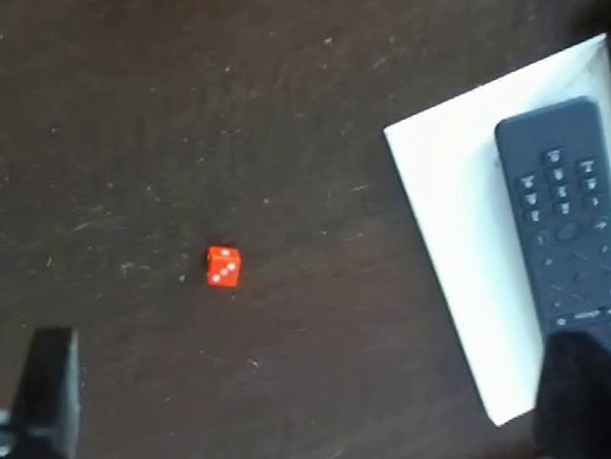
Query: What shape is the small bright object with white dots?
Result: It is shaped like a cube.
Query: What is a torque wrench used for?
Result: It is used to tighten a bolt or nut to a specific torque.
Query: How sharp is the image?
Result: Somewhat soft and blurry.
Query: Along the viewing direction, how far away is the spot at 237,298?
Result: It's about 18.2 in away.
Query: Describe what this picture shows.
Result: A small orange-red die sits on a dark, scuffed surface, with a black remote control resting on a flat white item to the right.
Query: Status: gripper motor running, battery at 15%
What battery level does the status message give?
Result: 15%
